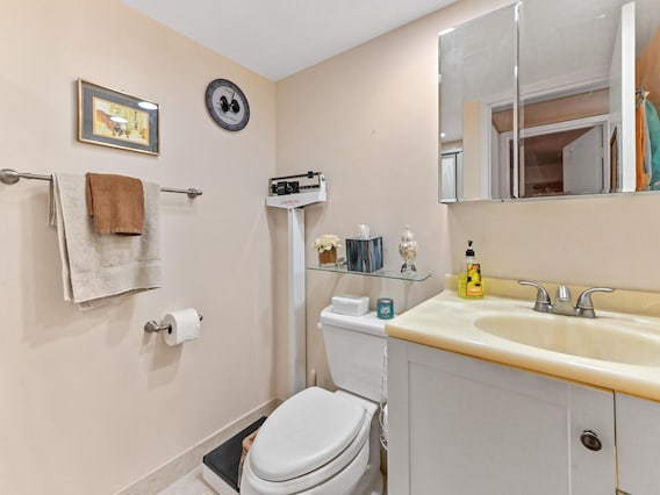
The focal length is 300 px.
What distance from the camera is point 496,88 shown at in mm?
1134

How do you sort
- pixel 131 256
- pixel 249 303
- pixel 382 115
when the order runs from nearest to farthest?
1. pixel 131 256
2. pixel 382 115
3. pixel 249 303

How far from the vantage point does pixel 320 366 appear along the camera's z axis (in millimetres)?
1739

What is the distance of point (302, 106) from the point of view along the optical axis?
1.77 metres

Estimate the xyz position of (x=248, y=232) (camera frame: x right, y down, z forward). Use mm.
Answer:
(-480, -85, 1764)

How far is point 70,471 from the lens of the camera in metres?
1.15

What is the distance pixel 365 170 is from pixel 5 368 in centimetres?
158

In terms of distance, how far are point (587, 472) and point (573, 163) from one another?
0.89 m

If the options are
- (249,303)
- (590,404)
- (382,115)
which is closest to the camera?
(590,404)

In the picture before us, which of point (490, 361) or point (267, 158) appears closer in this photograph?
point (490, 361)

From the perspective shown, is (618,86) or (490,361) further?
(618,86)

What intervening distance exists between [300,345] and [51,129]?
147 centimetres

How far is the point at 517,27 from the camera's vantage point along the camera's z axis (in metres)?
1.09

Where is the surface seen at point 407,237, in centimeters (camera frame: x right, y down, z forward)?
(34, -4, 131)

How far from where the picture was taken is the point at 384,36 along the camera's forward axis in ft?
4.72

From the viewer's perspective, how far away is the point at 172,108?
1425 mm

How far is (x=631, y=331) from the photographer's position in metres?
0.81

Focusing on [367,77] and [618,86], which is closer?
[618,86]

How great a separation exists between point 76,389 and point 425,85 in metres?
1.88

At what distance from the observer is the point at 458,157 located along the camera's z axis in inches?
47.9

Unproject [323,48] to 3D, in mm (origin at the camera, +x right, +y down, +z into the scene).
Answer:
(-32, -1030, 1548)

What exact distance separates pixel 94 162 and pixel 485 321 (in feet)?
5.11

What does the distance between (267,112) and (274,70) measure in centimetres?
23
